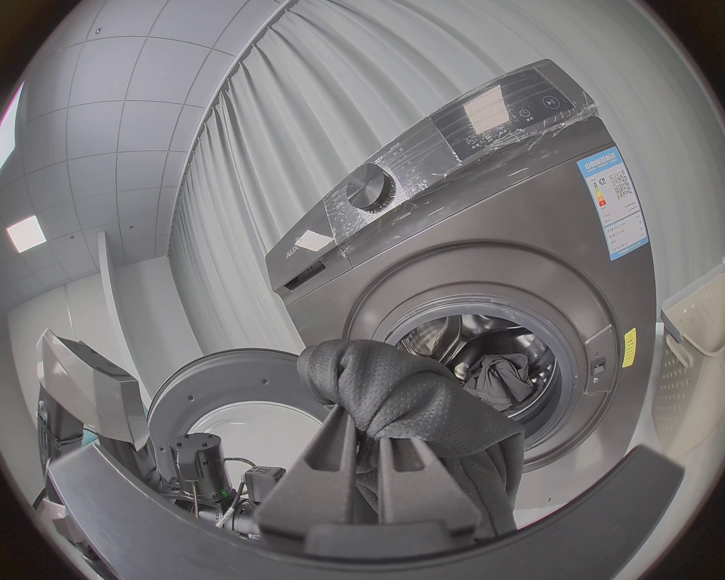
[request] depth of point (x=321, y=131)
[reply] 857 millimetres
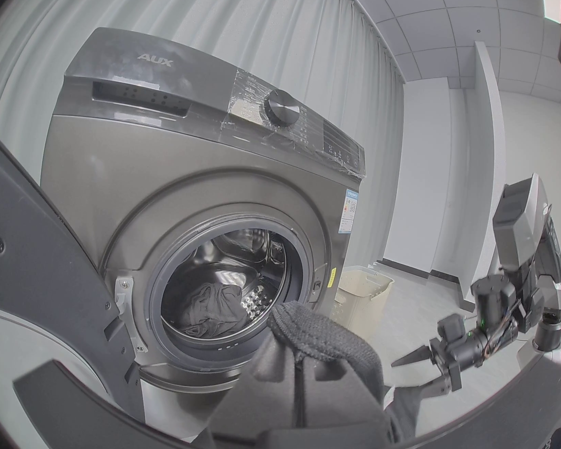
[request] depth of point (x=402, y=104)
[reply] 1980 millimetres
